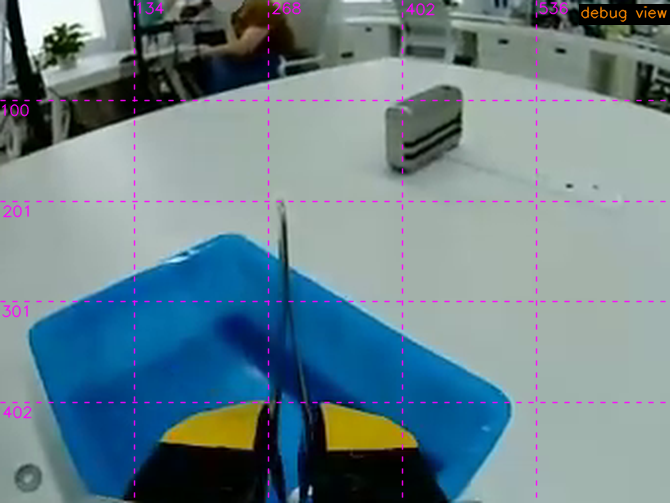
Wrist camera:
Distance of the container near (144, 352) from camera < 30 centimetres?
yes
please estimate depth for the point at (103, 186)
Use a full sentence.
The camera depth at the point at (103, 186) is 41.0 centimetres.
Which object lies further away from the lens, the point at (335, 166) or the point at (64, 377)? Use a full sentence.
Between the point at (335, 166) and the point at (64, 377), the greater distance from the camera belongs to the point at (335, 166).
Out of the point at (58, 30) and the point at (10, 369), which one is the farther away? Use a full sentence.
When the point at (58, 30) and the point at (10, 369) are compared by camera distance, the farther is the point at (58, 30).
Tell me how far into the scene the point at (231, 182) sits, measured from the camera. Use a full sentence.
Looking through the camera, the point at (231, 182) is about 40.2 centimetres away.
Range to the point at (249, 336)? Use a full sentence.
The point at (249, 336) sits 21.8 centimetres from the camera.
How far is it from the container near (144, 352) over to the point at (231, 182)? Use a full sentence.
The estimated distance from the point at (231, 182) to the container near (144, 352) is 23.9 centimetres.
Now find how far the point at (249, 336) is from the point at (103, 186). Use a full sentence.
Going straight from the point at (103, 186) to the point at (249, 336) covers 30.8 centimetres.
